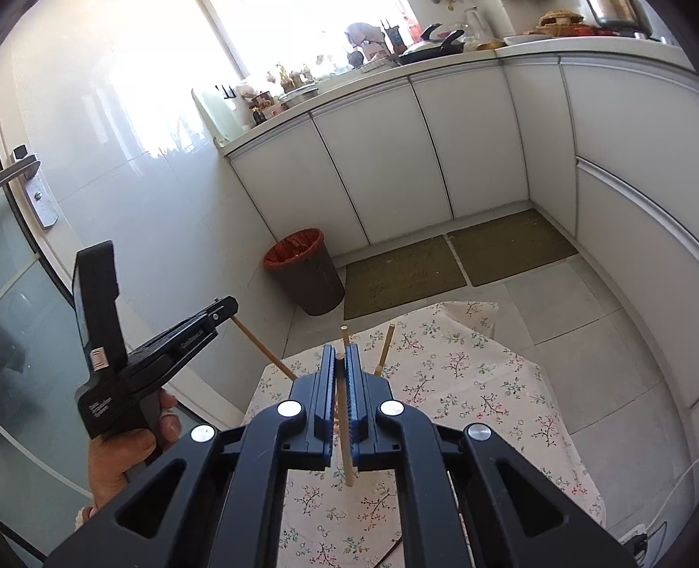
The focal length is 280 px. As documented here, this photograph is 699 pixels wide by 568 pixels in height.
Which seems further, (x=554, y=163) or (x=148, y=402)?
(x=554, y=163)

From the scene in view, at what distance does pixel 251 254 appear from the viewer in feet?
3.447

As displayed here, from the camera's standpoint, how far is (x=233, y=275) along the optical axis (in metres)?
0.917

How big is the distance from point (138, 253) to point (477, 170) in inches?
48.56

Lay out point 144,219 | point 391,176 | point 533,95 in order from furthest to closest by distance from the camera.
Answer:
point 391,176 > point 533,95 > point 144,219

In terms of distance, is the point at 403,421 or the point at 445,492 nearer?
the point at 445,492

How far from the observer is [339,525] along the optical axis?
31.5 centimetres

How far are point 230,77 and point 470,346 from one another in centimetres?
173.2

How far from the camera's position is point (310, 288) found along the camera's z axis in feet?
3.576

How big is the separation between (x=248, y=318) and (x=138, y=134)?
2.402 feet

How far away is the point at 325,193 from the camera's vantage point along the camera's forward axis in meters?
1.128

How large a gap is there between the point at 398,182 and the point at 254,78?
111.5 centimetres

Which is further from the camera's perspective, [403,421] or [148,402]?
[148,402]

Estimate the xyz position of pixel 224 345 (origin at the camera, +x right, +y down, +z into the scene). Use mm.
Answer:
(-380, 188, 773)

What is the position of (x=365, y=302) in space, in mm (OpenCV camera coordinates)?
(63, 76, 1125)

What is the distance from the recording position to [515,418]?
347mm

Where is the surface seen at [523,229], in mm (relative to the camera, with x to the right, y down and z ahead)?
(779, -245, 1053)

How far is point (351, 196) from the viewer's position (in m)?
1.131

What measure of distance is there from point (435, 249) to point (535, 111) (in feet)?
2.455

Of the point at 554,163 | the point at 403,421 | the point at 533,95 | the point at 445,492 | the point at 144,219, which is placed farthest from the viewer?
the point at 554,163

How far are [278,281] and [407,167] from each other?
0.728 metres

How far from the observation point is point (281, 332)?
1106 millimetres

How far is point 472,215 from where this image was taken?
1.170 meters
